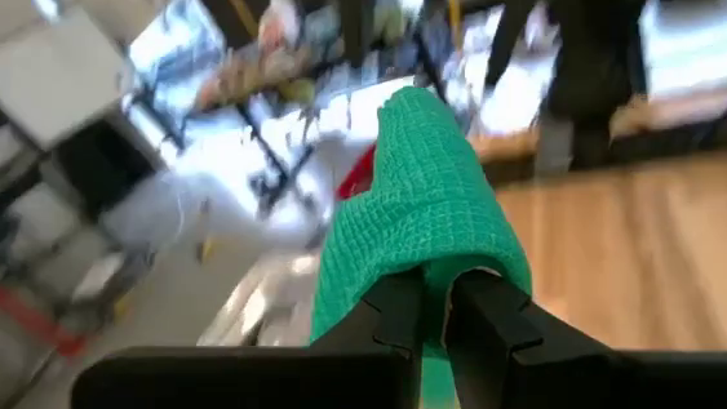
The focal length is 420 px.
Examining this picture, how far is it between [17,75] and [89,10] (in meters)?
0.933

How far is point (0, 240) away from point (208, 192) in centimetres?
149.2

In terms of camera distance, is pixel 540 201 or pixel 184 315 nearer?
pixel 540 201

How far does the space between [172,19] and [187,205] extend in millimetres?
1733

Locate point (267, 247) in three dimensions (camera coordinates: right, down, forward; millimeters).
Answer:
(-607, 273, 2711)

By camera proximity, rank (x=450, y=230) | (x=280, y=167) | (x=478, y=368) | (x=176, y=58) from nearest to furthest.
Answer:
(x=478, y=368), (x=450, y=230), (x=280, y=167), (x=176, y=58)

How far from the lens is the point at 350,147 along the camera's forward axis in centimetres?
335.5

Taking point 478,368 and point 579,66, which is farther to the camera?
point 579,66

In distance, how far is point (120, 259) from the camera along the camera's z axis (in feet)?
10.851

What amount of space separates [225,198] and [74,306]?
1.326 metres

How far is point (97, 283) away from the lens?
3169 millimetres

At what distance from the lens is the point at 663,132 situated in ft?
1.875

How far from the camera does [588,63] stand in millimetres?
518

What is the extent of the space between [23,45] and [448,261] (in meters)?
4.763

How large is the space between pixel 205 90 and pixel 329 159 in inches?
42.27

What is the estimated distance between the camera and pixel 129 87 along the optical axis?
4240 mm

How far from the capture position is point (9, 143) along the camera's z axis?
112.65 inches

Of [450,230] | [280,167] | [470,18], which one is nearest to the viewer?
[450,230]

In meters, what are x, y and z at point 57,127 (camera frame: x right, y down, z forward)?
(-2.693, -0.684, 3.788)

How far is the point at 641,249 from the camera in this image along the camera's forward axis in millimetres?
466

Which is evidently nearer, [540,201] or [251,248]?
[540,201]

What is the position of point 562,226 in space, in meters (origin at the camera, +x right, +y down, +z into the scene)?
(0.269, 0.030, 0.548)

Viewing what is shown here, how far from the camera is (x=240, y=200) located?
11.566 ft
